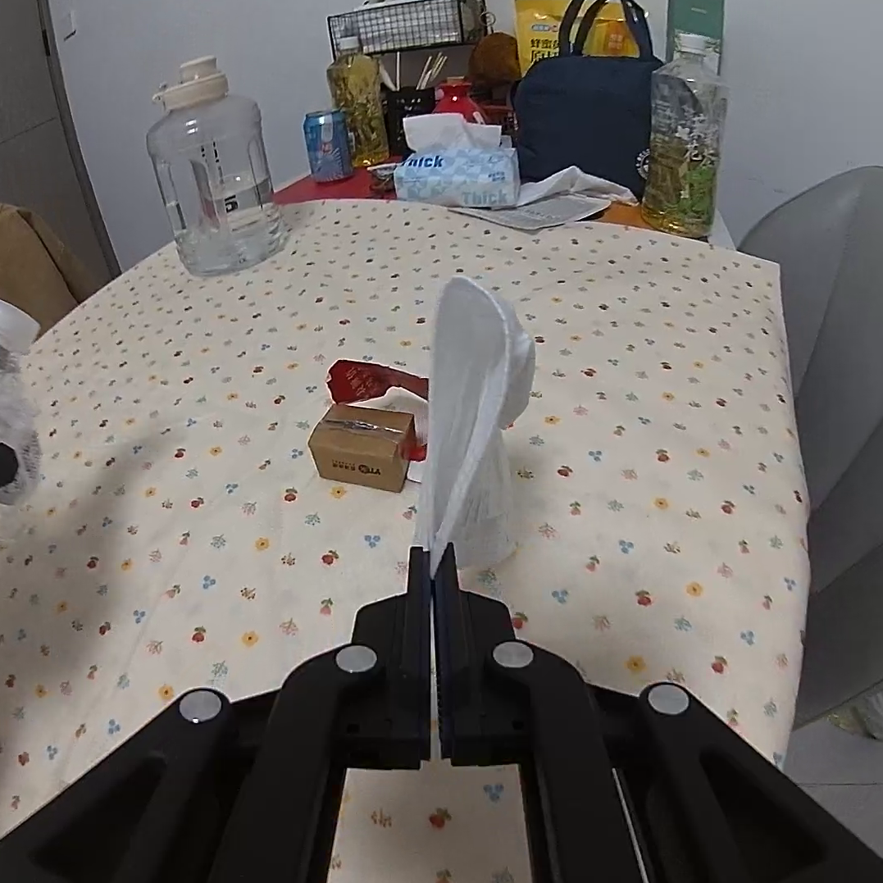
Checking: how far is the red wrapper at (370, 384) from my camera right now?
0.250 meters
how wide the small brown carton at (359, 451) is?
0.051 meters
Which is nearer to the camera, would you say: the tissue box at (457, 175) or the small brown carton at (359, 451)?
the small brown carton
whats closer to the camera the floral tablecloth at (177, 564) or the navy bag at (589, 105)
the floral tablecloth
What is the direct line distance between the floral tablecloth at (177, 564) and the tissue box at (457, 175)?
0.478 meters
